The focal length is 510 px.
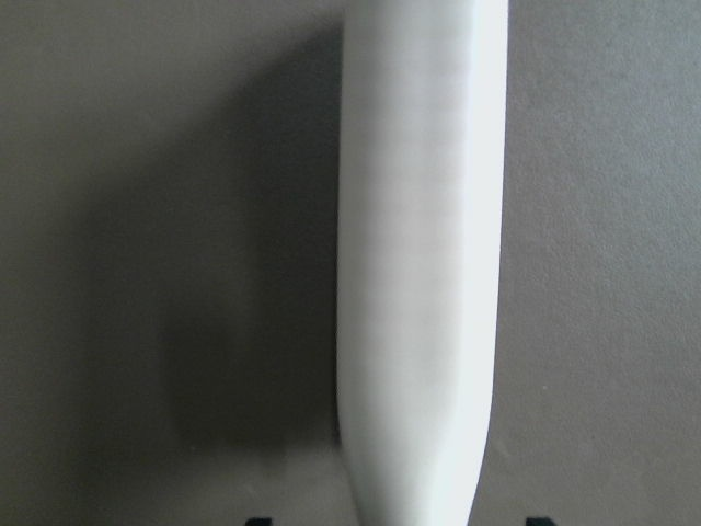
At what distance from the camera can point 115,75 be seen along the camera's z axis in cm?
18.2

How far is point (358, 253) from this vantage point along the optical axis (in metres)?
0.125

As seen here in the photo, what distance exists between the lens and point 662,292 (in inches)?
7.09

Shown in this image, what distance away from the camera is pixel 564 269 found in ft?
0.592

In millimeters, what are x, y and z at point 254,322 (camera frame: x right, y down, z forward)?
(-35, 22, 184)

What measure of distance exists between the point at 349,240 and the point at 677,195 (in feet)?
0.419

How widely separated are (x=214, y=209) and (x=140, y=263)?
0.033m

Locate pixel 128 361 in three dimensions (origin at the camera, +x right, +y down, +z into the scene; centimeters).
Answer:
(-8.2, 3.6, 18.5)

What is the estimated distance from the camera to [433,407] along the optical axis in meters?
0.121

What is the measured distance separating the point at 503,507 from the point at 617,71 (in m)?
0.161

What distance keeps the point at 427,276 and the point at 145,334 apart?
116mm

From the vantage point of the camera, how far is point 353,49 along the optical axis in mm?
128

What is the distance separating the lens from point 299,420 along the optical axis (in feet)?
0.604

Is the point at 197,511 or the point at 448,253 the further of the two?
the point at 197,511

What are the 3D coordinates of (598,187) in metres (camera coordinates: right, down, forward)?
(0.087, -0.026, 0.179)

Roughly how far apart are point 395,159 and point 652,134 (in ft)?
0.370

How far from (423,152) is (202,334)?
0.109 meters

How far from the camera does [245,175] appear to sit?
182 mm

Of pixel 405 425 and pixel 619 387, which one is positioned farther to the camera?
pixel 619 387

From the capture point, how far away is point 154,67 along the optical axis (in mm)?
181
